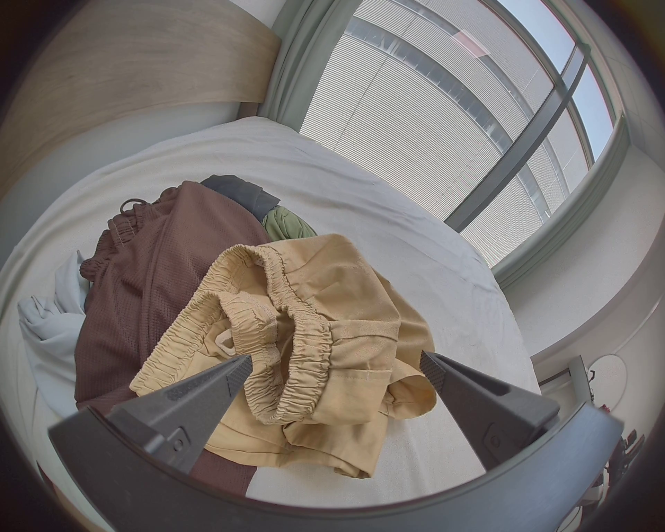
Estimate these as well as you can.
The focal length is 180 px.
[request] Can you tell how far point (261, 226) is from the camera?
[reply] 0.252 metres
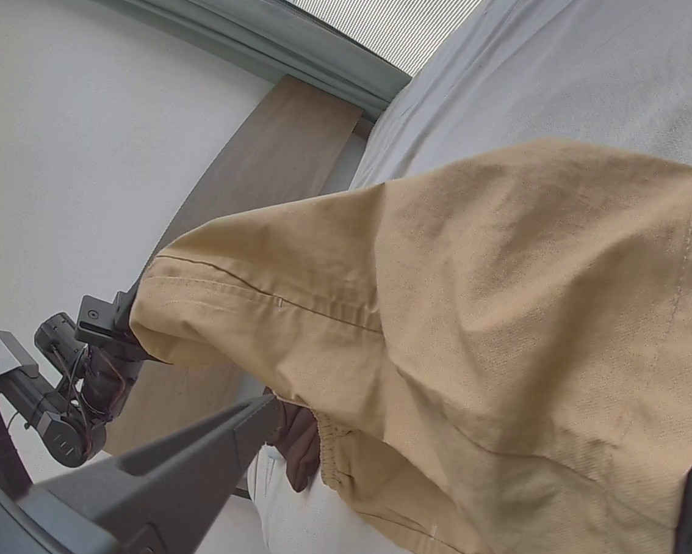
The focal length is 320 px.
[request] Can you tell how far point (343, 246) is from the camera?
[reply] 0.222 metres
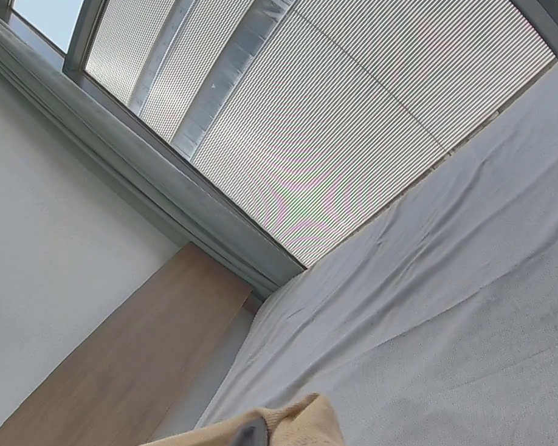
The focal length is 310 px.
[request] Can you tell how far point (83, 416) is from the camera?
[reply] 0.769 metres
